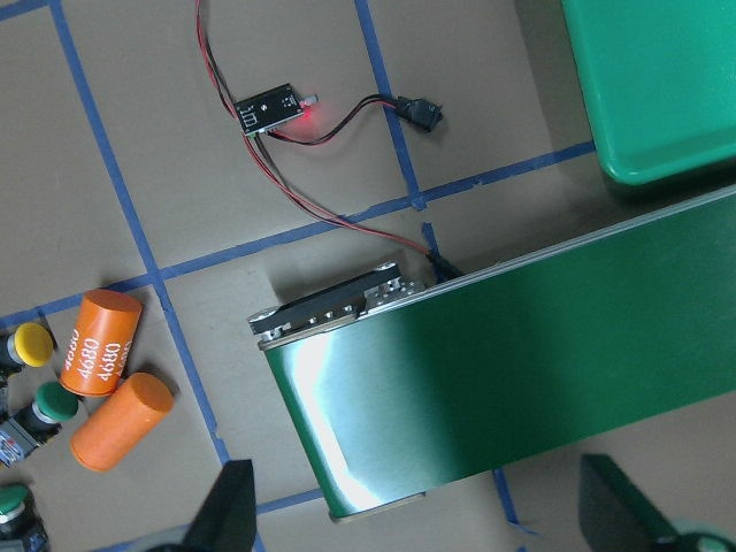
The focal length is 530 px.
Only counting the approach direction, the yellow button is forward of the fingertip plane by 0.307 meters.
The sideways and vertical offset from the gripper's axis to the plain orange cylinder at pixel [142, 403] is 0.208 meters to the left and 0.080 meters down.
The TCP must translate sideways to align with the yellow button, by 0.310 meters to the left.
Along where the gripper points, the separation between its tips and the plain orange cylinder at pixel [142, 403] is 0.287 meters.
